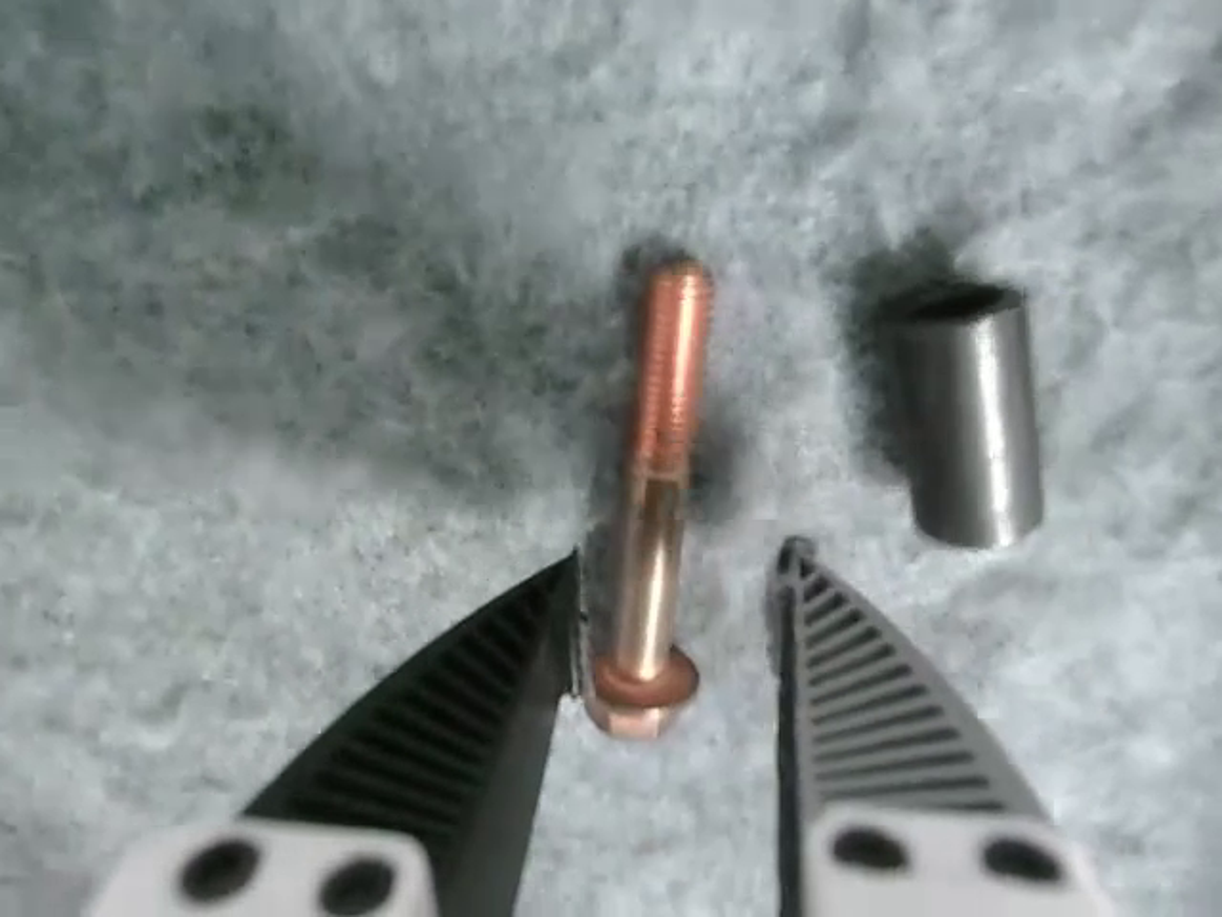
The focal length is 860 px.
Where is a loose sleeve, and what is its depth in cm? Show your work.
Pixel: (969, 409)
Opposite edges: (951, 284), (974, 547)
Span in the image = √((974 - 951)² + (547 - 284)²) = 264 px
Physical span ≈ 3.6 cm
Depth = focal length × physical span / span in the image = 860 × 3.6 / 264 = 11.7 cm
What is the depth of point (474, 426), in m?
0.130
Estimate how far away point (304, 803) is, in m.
0.084
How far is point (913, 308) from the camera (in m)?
0.116
